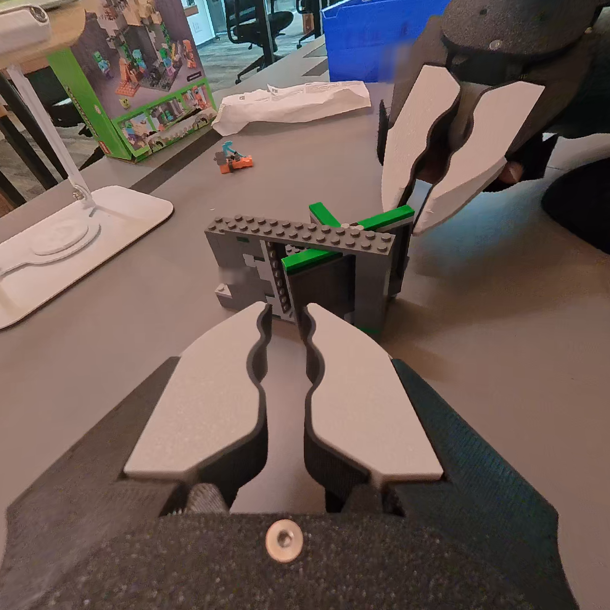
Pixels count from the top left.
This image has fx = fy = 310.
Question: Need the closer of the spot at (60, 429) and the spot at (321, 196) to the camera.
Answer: Looks like the spot at (60, 429).

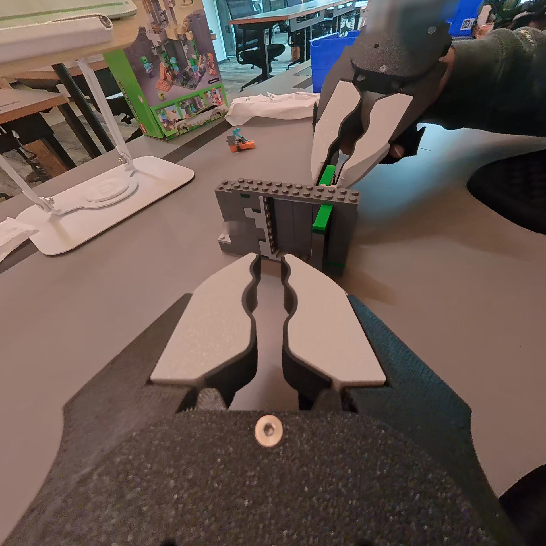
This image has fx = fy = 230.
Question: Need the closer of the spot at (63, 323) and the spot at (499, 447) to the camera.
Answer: Looks like the spot at (499, 447).

